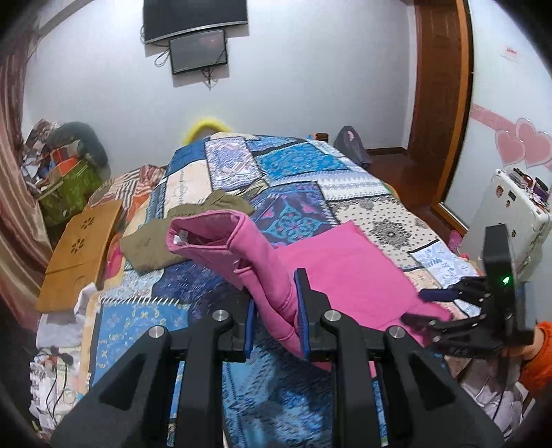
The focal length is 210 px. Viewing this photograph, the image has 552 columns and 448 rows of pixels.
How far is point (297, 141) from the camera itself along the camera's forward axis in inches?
31.75

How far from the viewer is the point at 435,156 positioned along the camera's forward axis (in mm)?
1659

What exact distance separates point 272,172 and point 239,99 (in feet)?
3.60

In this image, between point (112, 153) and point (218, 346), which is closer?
point (218, 346)

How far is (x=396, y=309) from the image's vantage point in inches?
8.61

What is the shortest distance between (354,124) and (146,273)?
80.85 inches

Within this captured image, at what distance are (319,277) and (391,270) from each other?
0.380 ft

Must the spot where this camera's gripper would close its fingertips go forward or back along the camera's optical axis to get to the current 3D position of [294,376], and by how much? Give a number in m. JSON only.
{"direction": "forward", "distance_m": 0.042}

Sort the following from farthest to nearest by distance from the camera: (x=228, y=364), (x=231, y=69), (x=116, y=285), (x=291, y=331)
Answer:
(x=231, y=69) > (x=116, y=285) > (x=228, y=364) > (x=291, y=331)

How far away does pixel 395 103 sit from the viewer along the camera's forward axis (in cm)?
174.3

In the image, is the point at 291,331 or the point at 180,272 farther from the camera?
the point at 180,272

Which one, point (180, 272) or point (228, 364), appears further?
point (180, 272)

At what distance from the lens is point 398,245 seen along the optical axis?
1.341 feet

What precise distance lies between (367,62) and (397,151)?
1132mm

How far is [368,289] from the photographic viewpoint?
248 mm

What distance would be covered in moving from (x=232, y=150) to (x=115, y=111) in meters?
1.23

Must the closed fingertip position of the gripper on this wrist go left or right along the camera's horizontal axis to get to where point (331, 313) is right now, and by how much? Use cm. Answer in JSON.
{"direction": "right", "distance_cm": 2.2}

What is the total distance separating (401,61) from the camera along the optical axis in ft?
4.68

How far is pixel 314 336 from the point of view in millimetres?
71

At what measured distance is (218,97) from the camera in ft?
4.40

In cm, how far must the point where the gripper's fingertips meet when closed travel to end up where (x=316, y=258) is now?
19.1

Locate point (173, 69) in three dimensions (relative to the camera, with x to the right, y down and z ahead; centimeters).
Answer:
(-71.0, -104.5, 103.4)

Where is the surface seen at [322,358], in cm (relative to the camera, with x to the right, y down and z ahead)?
(1.7, 5.1, 6.6)

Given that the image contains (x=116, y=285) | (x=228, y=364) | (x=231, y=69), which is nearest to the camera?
(x=228, y=364)

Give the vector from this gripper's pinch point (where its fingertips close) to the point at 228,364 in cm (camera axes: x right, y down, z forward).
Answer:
(-5.5, 12.9, 6.9)

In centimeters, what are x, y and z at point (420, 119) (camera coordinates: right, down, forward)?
(152.9, -109.5, 167.9)

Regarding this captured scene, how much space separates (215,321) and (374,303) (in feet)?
0.72
